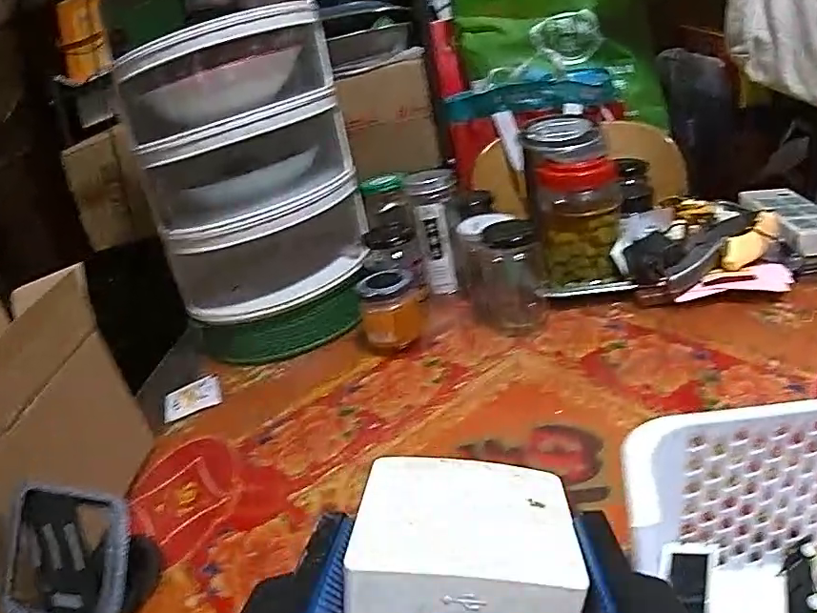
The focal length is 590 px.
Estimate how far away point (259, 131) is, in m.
0.535
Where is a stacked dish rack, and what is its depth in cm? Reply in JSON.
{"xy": [232, 127], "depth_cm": 52.0}
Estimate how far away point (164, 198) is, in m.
0.570
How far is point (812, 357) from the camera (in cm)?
49.9
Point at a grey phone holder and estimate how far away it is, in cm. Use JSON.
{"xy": [65, 570], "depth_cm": 33.5}
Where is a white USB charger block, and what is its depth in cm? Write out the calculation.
Location: (465, 556)
Edges: (345, 552), (587, 575)
Apparent size = √((587 - 345)² + (575 - 552)²) = 243 px
True size ≈ 4.4 cm
Depth = focal length × true size / apparent size = 590 × 4.4 / 243 = 10.7 cm
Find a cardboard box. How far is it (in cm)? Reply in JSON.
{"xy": [3, 394], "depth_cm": 34.1}
